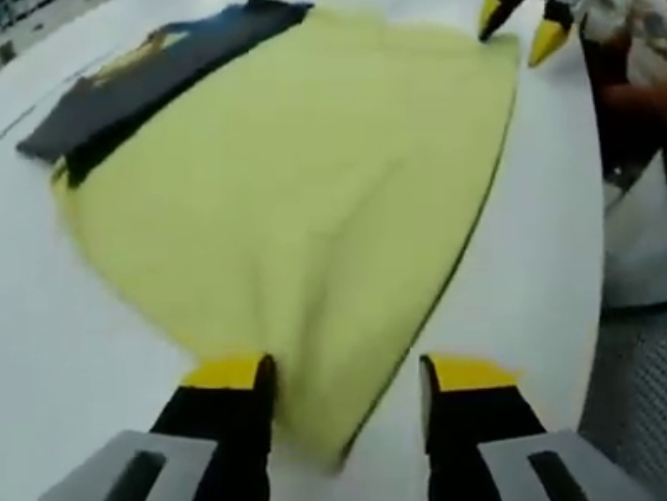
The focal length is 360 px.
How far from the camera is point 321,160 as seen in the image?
0.191m

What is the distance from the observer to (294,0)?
1.292 ft

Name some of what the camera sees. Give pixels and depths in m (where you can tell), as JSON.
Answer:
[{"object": "seated person", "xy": [649, 12]}, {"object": "yellow garment", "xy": [313, 172], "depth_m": 0.186}, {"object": "folded dark grey garment", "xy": [155, 79], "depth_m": 0.268}]

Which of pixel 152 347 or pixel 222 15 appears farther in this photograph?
pixel 222 15

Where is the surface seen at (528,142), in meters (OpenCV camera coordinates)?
(0.123, -0.065, 0.193)

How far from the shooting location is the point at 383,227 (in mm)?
162

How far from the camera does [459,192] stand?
17.2cm

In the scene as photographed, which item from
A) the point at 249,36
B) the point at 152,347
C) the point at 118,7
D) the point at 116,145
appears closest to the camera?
the point at 152,347

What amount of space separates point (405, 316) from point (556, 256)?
8.1cm

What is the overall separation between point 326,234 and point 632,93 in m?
0.987

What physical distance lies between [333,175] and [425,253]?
0.065 meters

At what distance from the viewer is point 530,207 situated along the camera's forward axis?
16.4 cm

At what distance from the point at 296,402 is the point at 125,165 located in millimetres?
183

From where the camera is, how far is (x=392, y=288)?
5.65 inches

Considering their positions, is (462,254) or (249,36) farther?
(249,36)

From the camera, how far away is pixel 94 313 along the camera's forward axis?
14.1cm

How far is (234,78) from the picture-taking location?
25.9 cm

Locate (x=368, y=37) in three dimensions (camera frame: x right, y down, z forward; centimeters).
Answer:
(3.3, -19.9, 29.2)
